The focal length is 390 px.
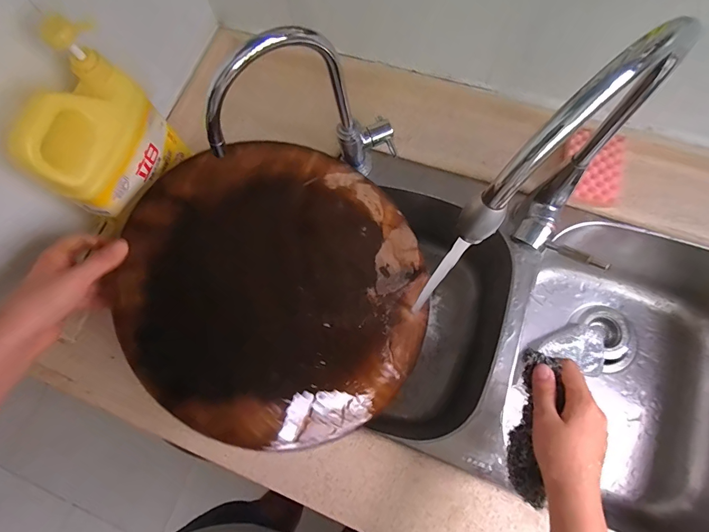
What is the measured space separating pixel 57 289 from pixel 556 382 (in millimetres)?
472

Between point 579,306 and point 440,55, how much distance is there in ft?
1.535

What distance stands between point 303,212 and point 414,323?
20.4cm

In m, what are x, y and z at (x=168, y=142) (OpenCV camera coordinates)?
(-0.231, -0.154, 0.486)

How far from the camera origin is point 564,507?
31.7 centimetres

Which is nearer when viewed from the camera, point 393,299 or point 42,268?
point 42,268

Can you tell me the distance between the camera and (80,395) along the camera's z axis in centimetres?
51.3

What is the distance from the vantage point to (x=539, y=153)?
9.08 inches

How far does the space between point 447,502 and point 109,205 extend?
1.661 feet

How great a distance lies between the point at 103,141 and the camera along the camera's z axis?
0.402 meters

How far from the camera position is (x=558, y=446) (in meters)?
0.336

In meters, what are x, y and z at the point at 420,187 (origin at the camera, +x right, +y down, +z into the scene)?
(0.099, -0.118, 0.591)

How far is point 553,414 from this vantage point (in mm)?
351

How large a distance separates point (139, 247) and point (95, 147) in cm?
10.8

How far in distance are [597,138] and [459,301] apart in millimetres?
363

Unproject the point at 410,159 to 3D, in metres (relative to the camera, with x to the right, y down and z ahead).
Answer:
(0.085, -0.161, 0.592)

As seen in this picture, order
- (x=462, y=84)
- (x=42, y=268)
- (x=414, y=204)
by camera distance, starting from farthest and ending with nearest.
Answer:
1. (x=414, y=204)
2. (x=462, y=84)
3. (x=42, y=268)

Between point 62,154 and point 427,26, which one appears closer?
point 62,154

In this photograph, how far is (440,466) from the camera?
0.460 m

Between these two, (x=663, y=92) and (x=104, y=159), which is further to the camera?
(x=663, y=92)

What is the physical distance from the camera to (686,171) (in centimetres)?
52.5

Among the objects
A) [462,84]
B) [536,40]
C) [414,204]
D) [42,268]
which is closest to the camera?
[42,268]

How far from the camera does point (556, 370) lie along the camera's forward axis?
377mm
